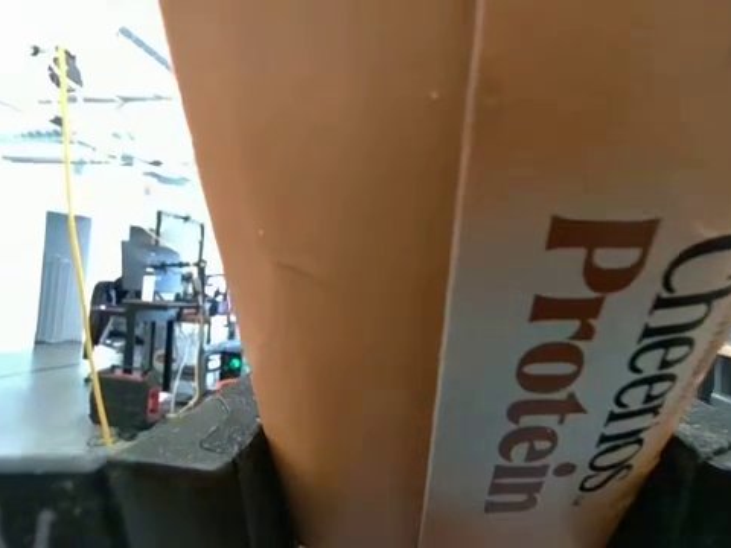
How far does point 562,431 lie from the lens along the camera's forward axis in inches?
2.40

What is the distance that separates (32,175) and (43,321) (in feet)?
5.014

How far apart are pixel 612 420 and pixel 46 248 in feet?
20.716

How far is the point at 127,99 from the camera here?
14.043 feet

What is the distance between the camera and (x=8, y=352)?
17.193 ft

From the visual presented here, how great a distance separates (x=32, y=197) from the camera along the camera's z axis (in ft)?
17.170

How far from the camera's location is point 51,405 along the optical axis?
3.809 metres

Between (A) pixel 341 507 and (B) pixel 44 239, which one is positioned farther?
(B) pixel 44 239

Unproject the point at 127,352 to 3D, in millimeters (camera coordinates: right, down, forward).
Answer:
(-1768, 584, 3738)

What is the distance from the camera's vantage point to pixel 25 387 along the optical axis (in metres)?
4.171

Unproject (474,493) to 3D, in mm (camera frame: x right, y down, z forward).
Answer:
(15, 30, 66)

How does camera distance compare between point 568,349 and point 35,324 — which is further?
point 35,324

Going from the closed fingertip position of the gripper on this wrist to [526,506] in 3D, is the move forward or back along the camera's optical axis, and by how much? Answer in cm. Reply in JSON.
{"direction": "back", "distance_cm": 4.1}

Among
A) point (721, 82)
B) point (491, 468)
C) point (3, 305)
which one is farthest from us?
point (3, 305)

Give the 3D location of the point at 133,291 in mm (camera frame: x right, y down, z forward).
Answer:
(-1738, 132, 3776)

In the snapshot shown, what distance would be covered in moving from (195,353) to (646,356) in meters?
4.144

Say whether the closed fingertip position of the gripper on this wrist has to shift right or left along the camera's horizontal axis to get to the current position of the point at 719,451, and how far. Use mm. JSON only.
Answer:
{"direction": "right", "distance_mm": 28}

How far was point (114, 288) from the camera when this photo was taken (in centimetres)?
378.5

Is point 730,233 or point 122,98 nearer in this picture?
point 730,233

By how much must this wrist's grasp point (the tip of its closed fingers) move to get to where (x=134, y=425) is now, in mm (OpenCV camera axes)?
(-1611, 1032, 3363)

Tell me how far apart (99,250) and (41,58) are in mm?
1604

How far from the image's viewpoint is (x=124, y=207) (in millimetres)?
4651

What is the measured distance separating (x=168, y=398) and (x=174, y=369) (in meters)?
0.227

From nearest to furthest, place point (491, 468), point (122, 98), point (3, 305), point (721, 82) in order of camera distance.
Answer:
point (721, 82), point (491, 468), point (122, 98), point (3, 305)

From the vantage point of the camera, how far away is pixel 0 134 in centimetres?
452.8

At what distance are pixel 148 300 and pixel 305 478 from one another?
13.081ft

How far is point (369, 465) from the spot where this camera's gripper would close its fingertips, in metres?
0.046
